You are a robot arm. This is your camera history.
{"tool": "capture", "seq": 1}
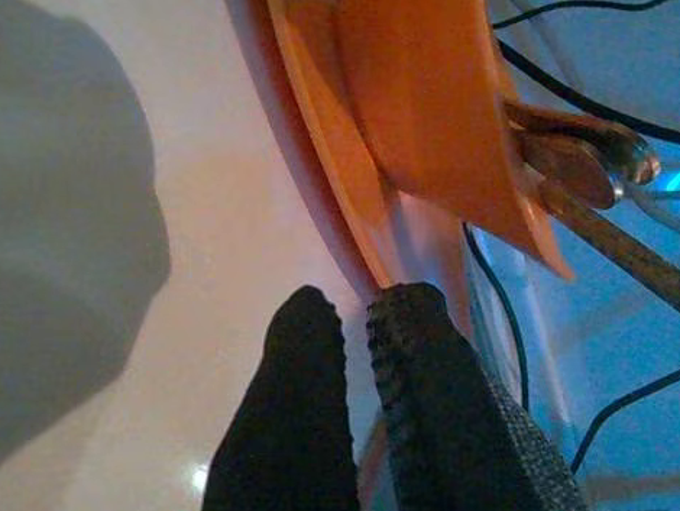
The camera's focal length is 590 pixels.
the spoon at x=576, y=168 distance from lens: 166 mm.
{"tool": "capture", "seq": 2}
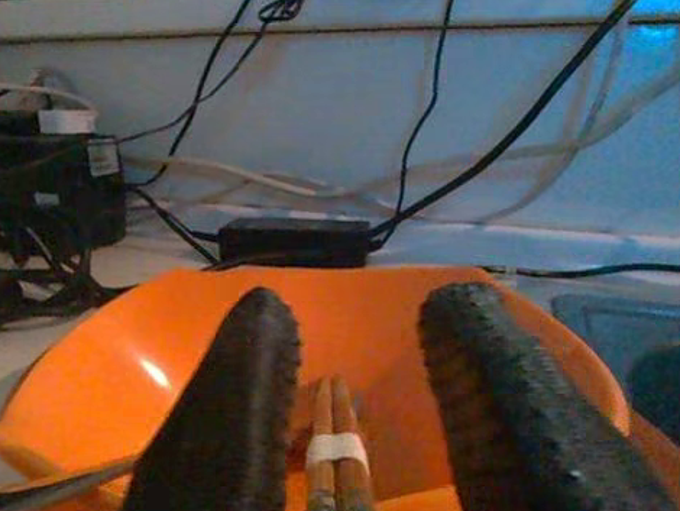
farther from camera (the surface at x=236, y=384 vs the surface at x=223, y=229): The surface at x=223, y=229.
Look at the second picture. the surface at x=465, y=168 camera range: 480 mm.
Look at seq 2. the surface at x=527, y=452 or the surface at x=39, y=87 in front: The surface at x=527, y=452.
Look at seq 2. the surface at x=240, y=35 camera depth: 486 mm.
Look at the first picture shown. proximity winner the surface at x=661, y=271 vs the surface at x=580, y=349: The surface at x=661, y=271.
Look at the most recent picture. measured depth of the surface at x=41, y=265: 419 mm.
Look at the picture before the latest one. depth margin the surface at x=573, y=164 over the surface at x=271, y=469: 104 mm.
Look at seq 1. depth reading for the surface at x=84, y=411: 87 mm.
